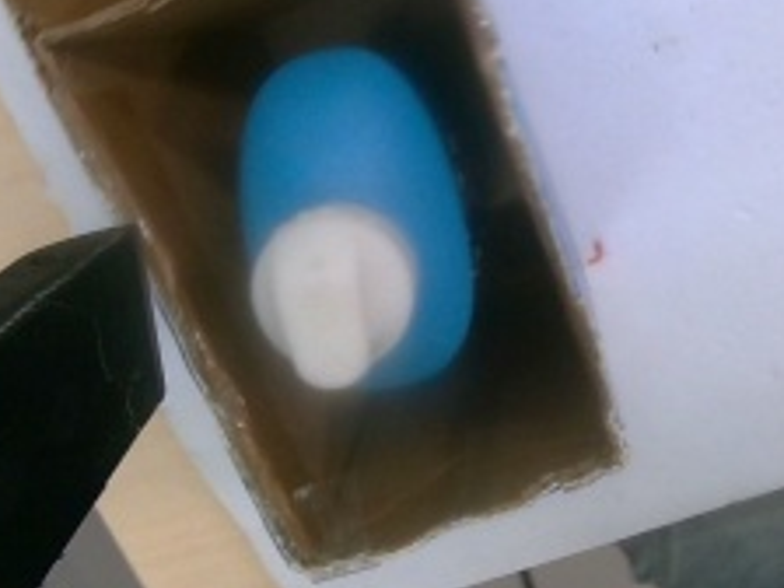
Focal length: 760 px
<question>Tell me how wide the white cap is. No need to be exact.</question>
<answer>33 millimeters.</answer>
